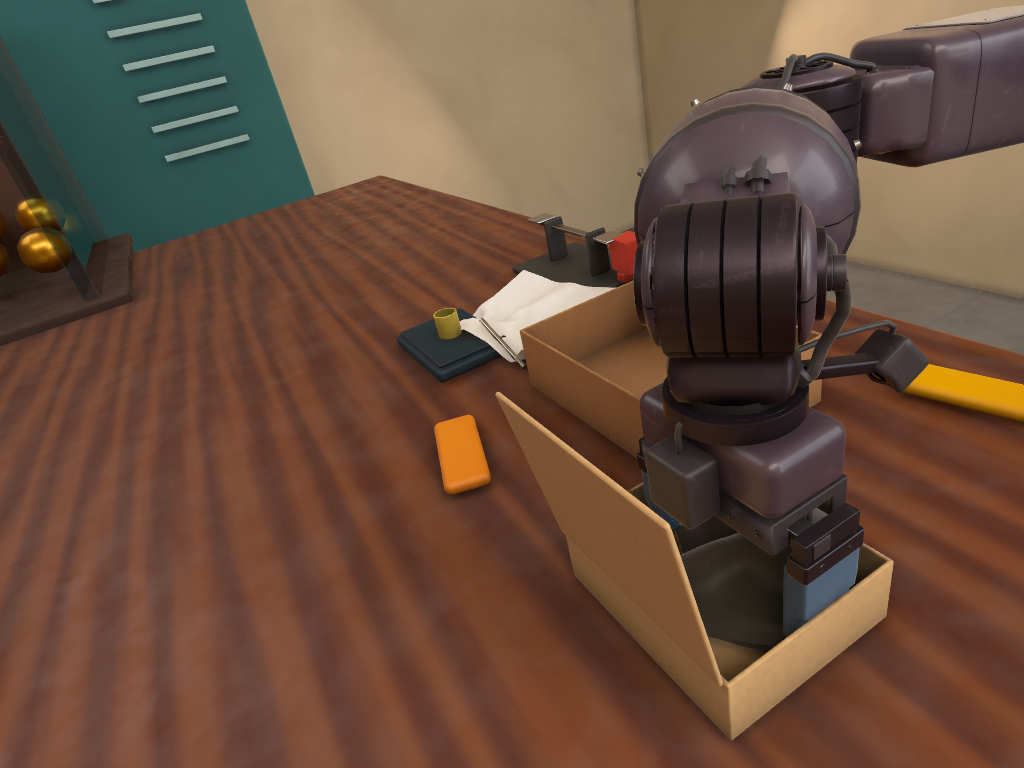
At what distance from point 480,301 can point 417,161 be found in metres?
2.259

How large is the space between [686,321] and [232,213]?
228.4 cm

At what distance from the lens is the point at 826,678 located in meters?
0.335

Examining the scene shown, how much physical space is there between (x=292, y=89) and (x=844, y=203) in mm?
2712

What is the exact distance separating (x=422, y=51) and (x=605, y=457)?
272.9 centimetres

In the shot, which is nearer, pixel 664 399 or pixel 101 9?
pixel 664 399

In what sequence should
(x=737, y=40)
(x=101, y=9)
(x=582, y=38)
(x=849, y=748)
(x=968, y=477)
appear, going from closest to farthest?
(x=849, y=748), (x=968, y=477), (x=101, y=9), (x=737, y=40), (x=582, y=38)

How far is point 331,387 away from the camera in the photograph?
749mm

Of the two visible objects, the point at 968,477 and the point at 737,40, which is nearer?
the point at 968,477

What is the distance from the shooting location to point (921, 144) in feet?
1.793

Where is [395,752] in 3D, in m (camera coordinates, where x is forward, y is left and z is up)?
(0.348, 0.064, -0.203)

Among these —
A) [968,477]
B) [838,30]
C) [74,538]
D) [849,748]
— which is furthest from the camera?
[838,30]

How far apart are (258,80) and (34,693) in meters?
2.138

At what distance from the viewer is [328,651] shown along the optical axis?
16.41 inches

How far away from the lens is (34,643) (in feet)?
1.575

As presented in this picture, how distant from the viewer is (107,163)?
1.993 meters

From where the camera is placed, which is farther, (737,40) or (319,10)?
(737,40)

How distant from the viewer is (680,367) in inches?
11.93

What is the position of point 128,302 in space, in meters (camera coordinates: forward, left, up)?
(1.253, 0.759, 0.161)

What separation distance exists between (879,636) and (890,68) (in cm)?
47.1

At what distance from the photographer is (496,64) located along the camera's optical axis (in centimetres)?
293.4

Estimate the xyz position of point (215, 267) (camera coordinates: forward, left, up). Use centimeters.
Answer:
(135.5, 63.5, 24.9)

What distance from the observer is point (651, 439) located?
14.01 inches
